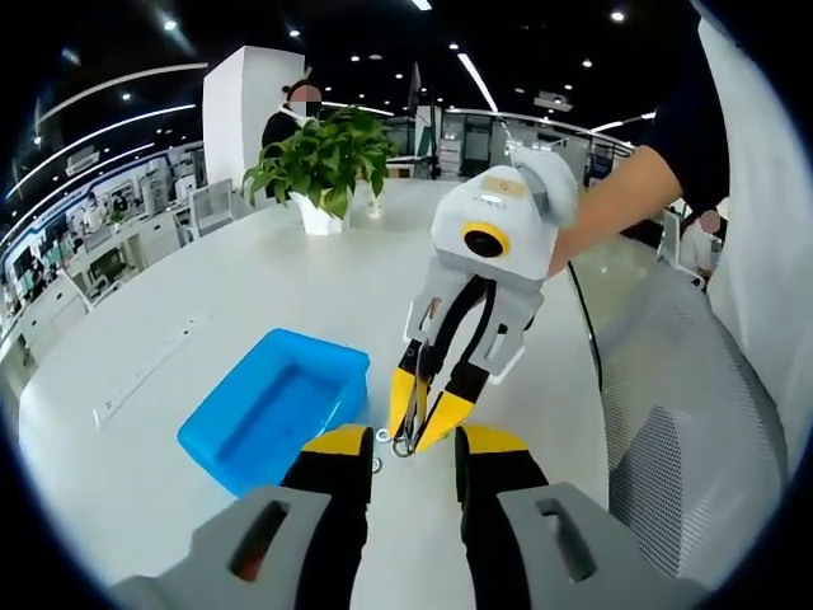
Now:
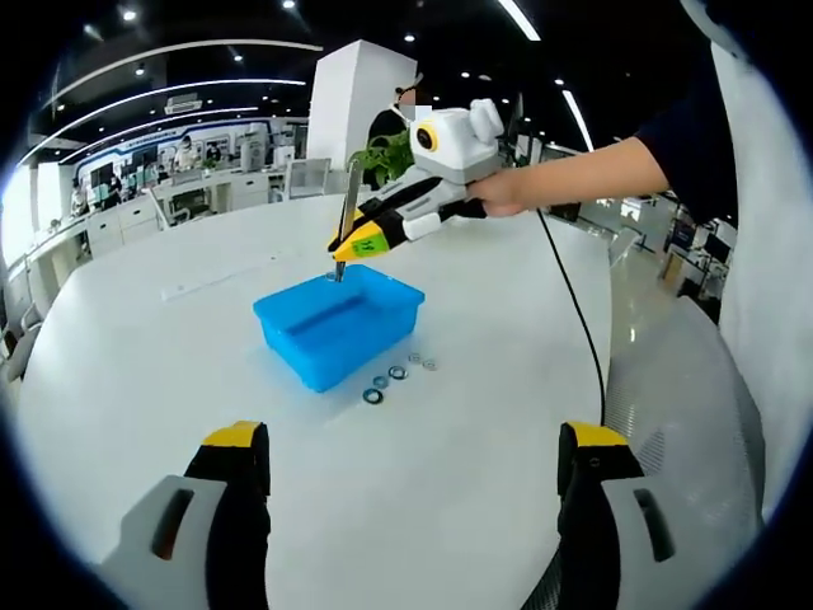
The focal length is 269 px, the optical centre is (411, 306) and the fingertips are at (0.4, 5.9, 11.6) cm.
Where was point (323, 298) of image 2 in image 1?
[250, 387]
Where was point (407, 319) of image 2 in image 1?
[357, 394]
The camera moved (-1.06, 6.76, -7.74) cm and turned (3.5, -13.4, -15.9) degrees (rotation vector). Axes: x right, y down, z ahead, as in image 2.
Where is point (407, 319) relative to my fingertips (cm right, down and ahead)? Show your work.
In image 1: (357, 394)
Lens distortion: small
Corrected for the turn = (357, 394) rotated by (-3.5, 13.4, 15.9) degrees = (395, 400)
Disparity in y = 400 - 319 = 81 px
Pixels from centre = 400 - 306 = 94 px
Depth = (focal length * move down - pixels from centre * move ahead) / disparity = (269 * 6.76 - 94 * (-7.74)) / 81 = (1818.44 - (-727.56)) / 81 = 2546 / 81 = 31.4 cm
Right of the camera = (x - centre x) * depth / focal length = (407 - 411) * 31.4 / 269 = -0.5 cm
Down from the camera = (y - centre y) * depth / focal length = (319 - 306) * 31.4 / 269 = 1.5 cm
From the fingertips = (right, down, depth) - fingertips = (-0.5, 1.5, 31.4) - (0.4, 5.9, 11.6) = (-0.9, -4.4, 19.8) cm
Would the fingertips close on that exact spot? no
